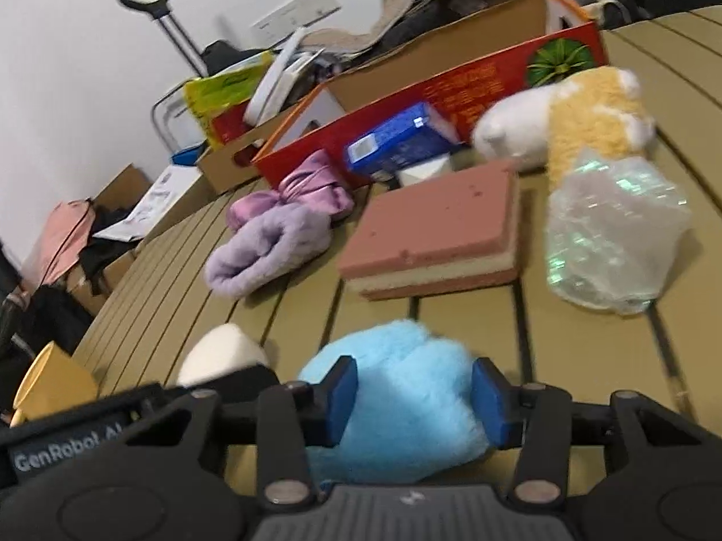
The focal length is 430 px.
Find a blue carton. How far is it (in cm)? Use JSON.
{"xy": [413, 136], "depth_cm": 29.9}
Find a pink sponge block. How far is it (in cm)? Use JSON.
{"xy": [446, 234], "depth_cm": 21.9}
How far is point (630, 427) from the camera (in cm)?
7.3
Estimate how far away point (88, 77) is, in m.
1.080
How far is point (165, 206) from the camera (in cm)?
97.6
